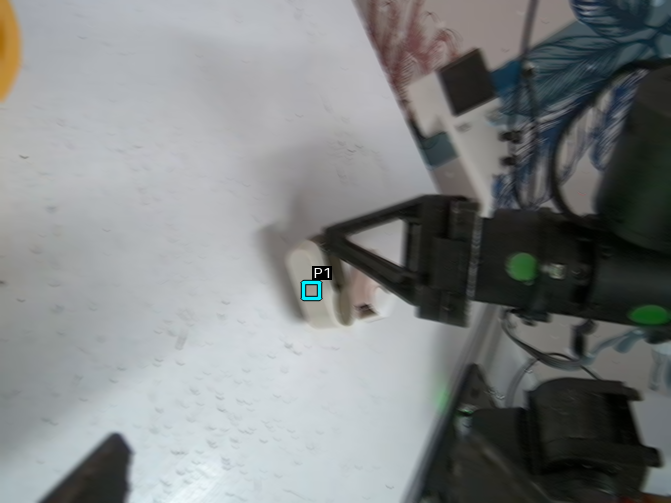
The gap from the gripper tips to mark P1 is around 7 inches.
